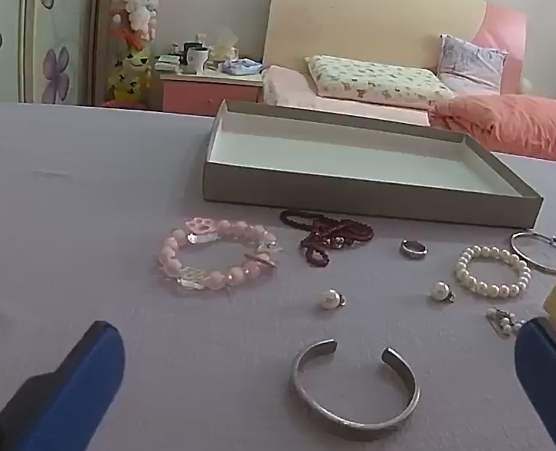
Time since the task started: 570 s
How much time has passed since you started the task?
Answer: 570 seconds have passed since I started the task.
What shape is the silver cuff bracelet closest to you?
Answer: An open ring, like a C
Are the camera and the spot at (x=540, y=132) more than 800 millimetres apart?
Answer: Yes
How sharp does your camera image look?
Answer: Slightly soft and grainy
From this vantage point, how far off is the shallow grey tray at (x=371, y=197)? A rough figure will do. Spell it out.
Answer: Four hundred two millimetres
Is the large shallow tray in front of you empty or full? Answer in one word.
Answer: Empty
